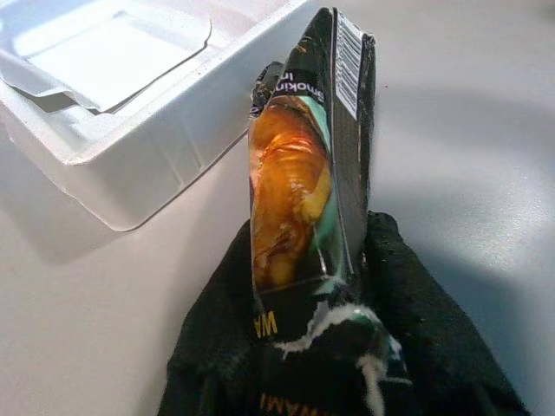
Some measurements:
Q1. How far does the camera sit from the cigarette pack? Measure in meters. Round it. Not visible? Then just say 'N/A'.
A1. 0.06 m.

